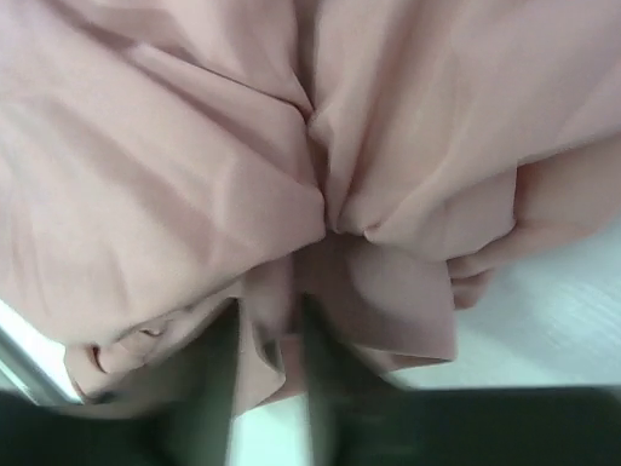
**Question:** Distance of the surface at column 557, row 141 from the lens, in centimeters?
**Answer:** Roughly 11.6 centimeters

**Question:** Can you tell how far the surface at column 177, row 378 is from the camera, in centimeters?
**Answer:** Roughly 8.2 centimeters

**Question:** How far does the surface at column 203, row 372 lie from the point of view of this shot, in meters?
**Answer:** Roughly 0.089 meters

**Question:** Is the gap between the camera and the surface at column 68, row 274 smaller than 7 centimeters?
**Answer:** No

